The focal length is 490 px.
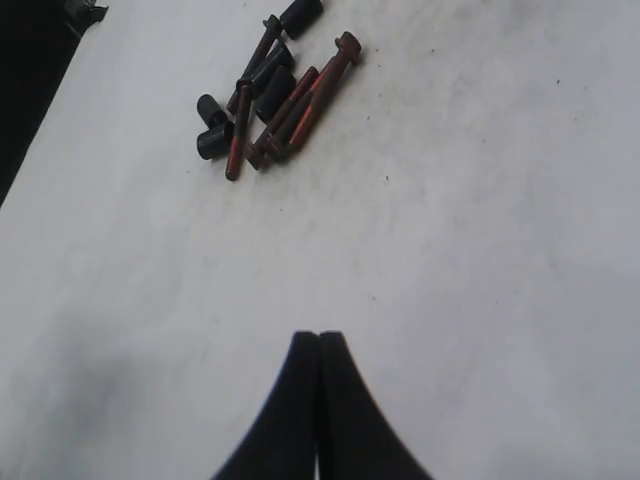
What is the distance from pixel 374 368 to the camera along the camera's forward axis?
0.209 meters

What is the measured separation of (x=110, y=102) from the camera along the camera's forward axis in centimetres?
53.8

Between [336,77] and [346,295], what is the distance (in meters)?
0.149

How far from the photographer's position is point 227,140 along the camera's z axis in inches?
13.62

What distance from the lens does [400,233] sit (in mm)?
234

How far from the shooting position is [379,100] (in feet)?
0.961

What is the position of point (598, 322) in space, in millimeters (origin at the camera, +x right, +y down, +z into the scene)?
(92, 35, 169)

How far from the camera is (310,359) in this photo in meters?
0.104

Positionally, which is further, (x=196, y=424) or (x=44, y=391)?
(x=44, y=391)

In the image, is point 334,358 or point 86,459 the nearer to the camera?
point 334,358

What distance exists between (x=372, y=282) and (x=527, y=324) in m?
0.071

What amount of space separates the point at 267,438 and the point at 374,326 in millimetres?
140

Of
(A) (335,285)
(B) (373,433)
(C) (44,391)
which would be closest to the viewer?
(B) (373,433)

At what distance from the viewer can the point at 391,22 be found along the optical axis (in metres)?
0.323

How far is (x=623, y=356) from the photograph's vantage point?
16.1cm

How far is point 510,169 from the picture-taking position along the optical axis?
0.218 m

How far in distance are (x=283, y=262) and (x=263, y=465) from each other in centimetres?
19.5

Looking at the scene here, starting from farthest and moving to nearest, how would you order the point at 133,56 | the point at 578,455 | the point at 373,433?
1. the point at 133,56
2. the point at 578,455
3. the point at 373,433

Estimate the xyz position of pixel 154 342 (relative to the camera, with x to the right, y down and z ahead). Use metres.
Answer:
(-0.103, 0.074, 0.299)

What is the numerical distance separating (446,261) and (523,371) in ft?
0.180

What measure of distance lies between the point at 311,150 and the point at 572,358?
188mm

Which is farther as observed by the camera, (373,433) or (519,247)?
(519,247)

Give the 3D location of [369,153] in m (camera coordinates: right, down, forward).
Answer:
(0.024, -0.036, 0.276)
